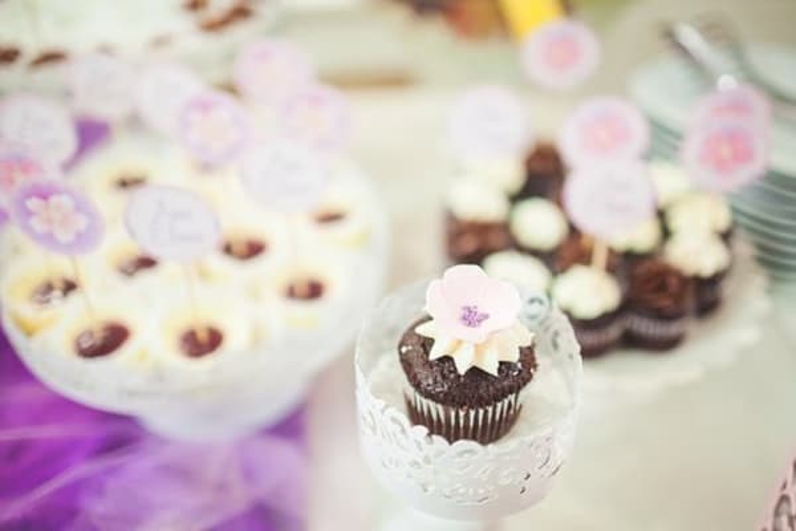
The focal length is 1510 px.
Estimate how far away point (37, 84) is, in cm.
86.9
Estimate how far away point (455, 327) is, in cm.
63.9
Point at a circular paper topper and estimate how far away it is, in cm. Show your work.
Pixel: (171, 223)
Edge pixels: (128, 206), (219, 242)
Apparent size = sqrt((219 - 128)**2 + (242 - 206)**2) = 98 px
Actual size ~ 4.9 cm
Depth = focal length * actual size / apparent size = 1510 * 4.9 / 98 = 75.5 cm
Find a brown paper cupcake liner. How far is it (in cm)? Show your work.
Pixel: (464, 418)
Edge pixels: (409, 414), (515, 421)
Apparent size = sqrt((515 - 409)**2 + (421 - 414)**2) = 106 px
Actual size ~ 4.7 cm
Depth = focal length * actual size / apparent size = 1510 * 4.7 / 106 = 67.0 cm
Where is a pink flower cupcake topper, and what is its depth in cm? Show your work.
Pixel: (471, 304)
Edge pixels: (426, 298), (519, 309)
Apparent size = sqrt((519 - 426)**2 + (309 - 298)**2) = 94 px
Actual size ~ 4.0 cm
Depth = focal length * actual size / apparent size = 1510 * 4.0 / 94 = 64.3 cm
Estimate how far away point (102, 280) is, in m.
0.821
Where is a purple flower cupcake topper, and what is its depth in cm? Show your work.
Pixel: (57, 218)
Edge pixels: (13, 194), (101, 240)
Apparent size = sqrt((101 - 13)**2 + (240 - 194)**2) = 99 px
Actual size ~ 4.9 cm
Depth = focal length * actual size / apparent size = 1510 * 4.9 / 99 = 74.7 cm
